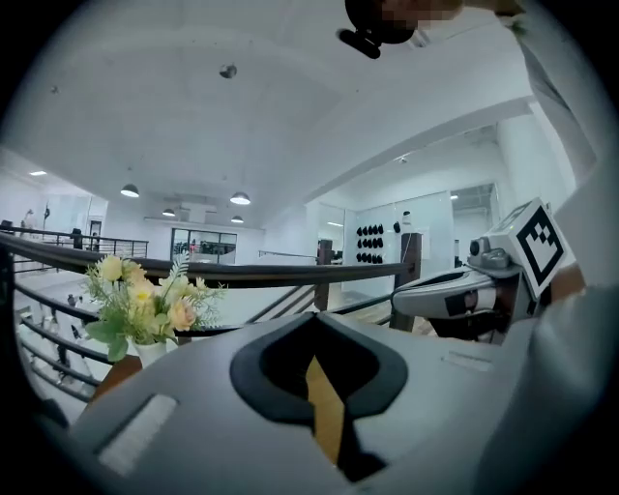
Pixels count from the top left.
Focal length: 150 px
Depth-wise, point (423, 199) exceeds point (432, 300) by 2.53 metres.
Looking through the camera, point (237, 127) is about 2.22 metres away.
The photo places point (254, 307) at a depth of 1.82 metres.
